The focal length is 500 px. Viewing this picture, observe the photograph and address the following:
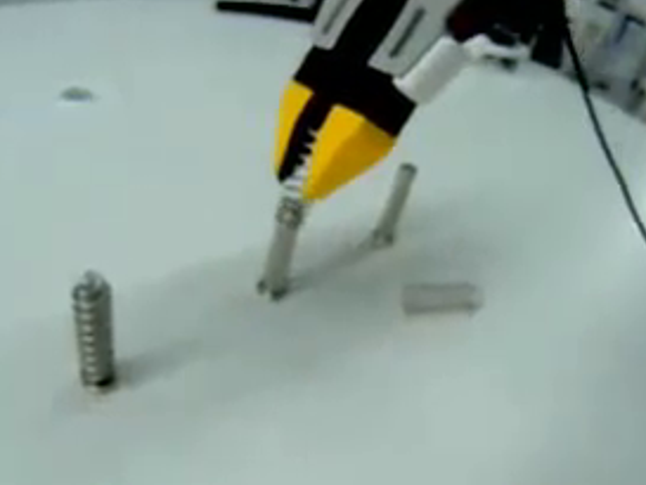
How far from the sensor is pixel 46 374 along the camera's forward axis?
19.4 centimetres

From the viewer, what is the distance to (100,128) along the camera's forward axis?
0.394 meters

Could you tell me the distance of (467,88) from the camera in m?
0.852

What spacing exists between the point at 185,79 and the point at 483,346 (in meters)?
0.437

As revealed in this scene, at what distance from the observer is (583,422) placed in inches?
9.73

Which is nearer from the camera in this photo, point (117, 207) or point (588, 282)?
point (117, 207)

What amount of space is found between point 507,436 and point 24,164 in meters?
0.366

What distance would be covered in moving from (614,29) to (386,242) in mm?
3238

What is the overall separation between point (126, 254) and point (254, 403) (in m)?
0.121

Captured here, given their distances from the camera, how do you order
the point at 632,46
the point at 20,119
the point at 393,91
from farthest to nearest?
1. the point at 632,46
2. the point at 20,119
3. the point at 393,91

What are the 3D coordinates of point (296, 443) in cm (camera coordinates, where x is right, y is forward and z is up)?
(-1.1, 20.2, -8.5)

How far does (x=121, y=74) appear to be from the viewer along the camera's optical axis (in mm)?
513

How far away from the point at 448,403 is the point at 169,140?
0.989 ft

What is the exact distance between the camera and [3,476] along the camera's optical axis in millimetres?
149

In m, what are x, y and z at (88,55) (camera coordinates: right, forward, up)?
(-0.292, 0.551, 0.238)

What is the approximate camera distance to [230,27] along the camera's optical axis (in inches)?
32.22

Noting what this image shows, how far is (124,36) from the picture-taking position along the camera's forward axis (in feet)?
2.131

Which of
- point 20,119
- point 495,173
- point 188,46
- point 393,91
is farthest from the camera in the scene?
point 188,46

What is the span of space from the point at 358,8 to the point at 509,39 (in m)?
1.114

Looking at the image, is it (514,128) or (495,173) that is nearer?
(495,173)

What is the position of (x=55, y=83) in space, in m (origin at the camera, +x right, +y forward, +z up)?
(-0.282, 0.459, 0.171)

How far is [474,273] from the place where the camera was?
1.132 feet

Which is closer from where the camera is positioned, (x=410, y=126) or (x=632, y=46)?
(x=410, y=126)
